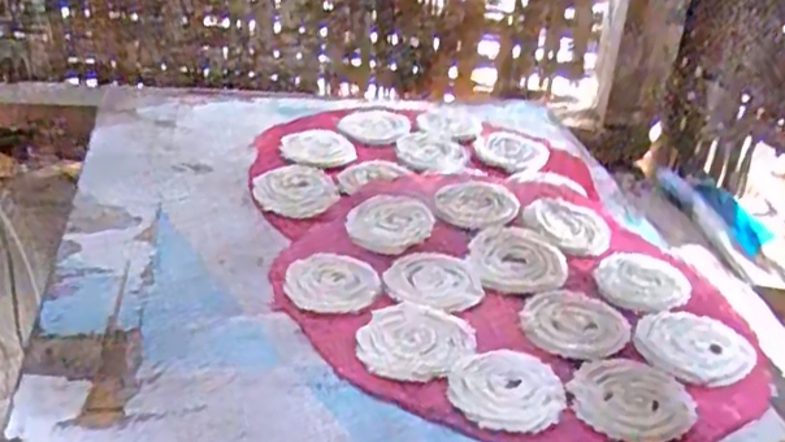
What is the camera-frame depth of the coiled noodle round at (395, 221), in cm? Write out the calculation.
Opposite edges: (344, 222), (435, 222)
Actual size across the line of sight ≈ 7.9 cm
Size in pixels = 435 - 344 = 91 px
Focal length ≈ 800 px
Distance = focal length * actual size / size in pixels = 800 * 7.9 / 91 = 69.5 cm
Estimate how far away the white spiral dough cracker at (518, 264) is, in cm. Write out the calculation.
Opposite edges: (468, 260), (566, 260)
Actual size across the line of sight ≈ 8.1 cm
Size in pixels = 566 - 468 = 98 px
Distance = focal length * actual size / size in pixels = 800 * 8.1 / 98 = 66.1 cm
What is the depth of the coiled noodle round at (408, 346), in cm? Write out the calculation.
Opposite edges: (358, 328), (473, 353)
Actual size across the line of sight ≈ 8.3 cm
Size in pixels = sqrt((473 - 358)^2 + (353 - 328)^2) = 118 px
Distance = focal length * actual size / size in pixels = 800 * 8.3 / 118 = 56.3 cm
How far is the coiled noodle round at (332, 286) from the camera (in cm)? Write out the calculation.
Opposite edges: (283, 283), (381, 283)
Actual size across the line of sight ≈ 7.7 cm
Size in pixels = 381 - 283 = 98 px
Distance = focal length * actual size / size in pixels = 800 * 7.7 / 98 = 62.9 cm
